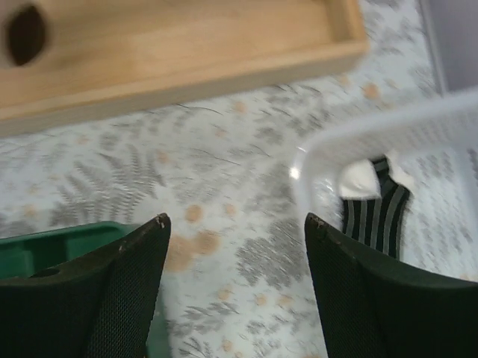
Q: State whether the gripper appears to the left or right of the basket at [434, 134] in the photo. Return JSON.
A: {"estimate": "left"}
Q: Please state whether the green tray at [22, 261] is down or up from the basket at [434, 134] in the image frame. Return JSON.
A: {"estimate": "down"}
Q: Keeping the basket at [434, 134] where it is, which way must the green tray at [22, 261] be moved to reach it, right or left? Return JSON.
A: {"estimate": "right"}
